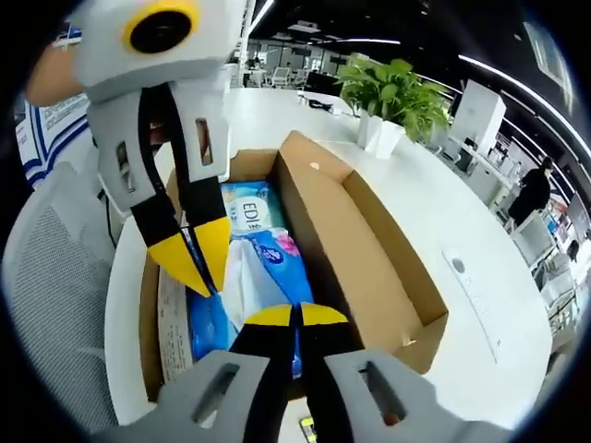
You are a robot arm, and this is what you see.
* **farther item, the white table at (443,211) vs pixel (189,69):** the white table at (443,211)
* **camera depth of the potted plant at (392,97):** 0.39 meters
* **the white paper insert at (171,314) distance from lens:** 0.12 meters
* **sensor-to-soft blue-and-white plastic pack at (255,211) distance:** 0.27 meters
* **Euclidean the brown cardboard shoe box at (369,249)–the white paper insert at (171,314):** 0.24 meters
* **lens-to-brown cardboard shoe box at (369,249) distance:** 0.24 meters
